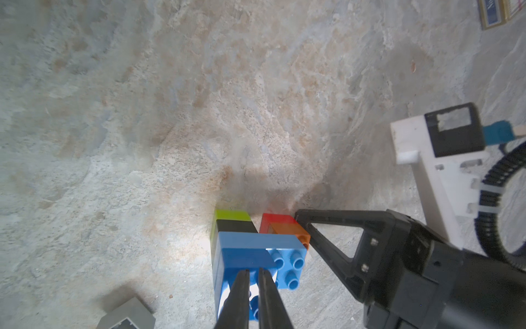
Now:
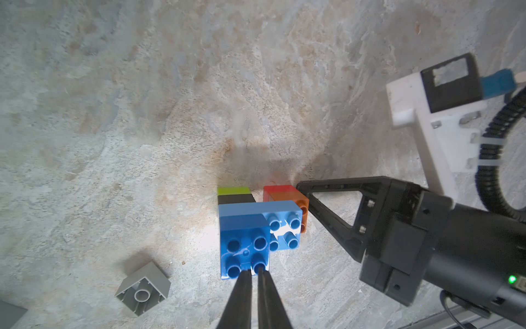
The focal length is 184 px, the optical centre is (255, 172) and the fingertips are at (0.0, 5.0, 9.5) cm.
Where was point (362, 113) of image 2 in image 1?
[360, 144]
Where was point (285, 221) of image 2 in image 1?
[288, 259]
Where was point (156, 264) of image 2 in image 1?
[140, 299]
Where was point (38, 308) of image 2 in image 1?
out of view
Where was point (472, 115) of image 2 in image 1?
[474, 163]
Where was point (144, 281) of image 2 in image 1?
[126, 323]
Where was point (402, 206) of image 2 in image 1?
[406, 248]
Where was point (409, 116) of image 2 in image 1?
[413, 157]
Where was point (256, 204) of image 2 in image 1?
[258, 236]
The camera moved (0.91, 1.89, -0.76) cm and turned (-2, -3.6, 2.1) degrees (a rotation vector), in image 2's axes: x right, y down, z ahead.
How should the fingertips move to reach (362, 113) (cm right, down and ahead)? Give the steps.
In image 1: (360, 144)
Lens distortion: small, but non-square pixels can throw off triangulation
Estimated depth ≈ 19.2 cm
Right of the camera ≈ 11.2 cm
Down from the camera ≈ -5.8 cm
From the fingertips = (right, down, depth) - fingertips = (11.2, -5.8, 19.2) - (0.0, 5.0, 9.5) = (11.2, -10.8, 9.7) cm
Between the fingers? no
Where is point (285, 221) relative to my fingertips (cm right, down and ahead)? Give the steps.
In image 1: (288, 259)
Lens distortion: small
With the camera's turn undone = (288, 259) rotated by (2, 3.6, -2.1) degrees = (303, 251)
Parallax in y = 251 - 221 = 30 px
Pixels from centre = 251 - 172 = 79 px
Depth = (focal length × move down - pixels from centre × move ahead) / parallax = (184 × 1.89 - 79 × (-0.76)) / 30 = (347.76 - (-60.04)) / 30 = 407.8 / 30 = 13.6 cm
Right of the camera ≈ 2.2 cm
Down from the camera ≈ 3.4 cm
From the fingertips = (right, down, depth) - fingertips = (2.2, 3.4, 13.6) - (0.0, 5.0, 9.5) = (2.2, -1.6, 4.1) cm
Between the fingers? no
